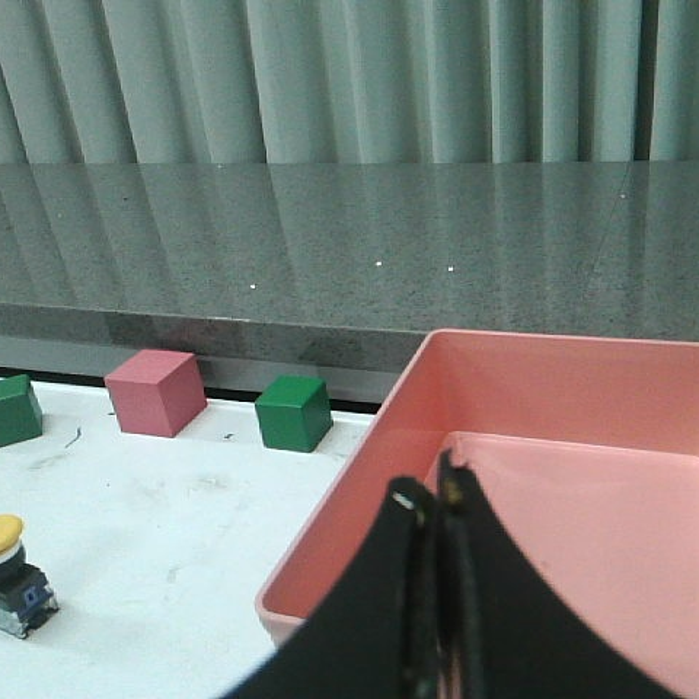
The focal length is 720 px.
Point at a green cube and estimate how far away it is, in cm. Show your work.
Location: (294, 411)
Endpoints: (287, 376), (300, 451)
Apparent span = sqrt((300 - 287)**2 + (451 - 376)**2) = 76 px
Physical span ~ 7.1 cm
Depth = focal length * physical span / apparent span = 720 * 7.1 / 76 = 67.3 cm
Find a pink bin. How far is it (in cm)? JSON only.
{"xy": [605, 444], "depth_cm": 60.6}
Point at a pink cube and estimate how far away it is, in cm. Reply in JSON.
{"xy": [155, 389], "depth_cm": 66.3}
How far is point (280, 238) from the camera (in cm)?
91.0
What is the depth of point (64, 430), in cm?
71.5
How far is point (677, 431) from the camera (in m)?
0.581
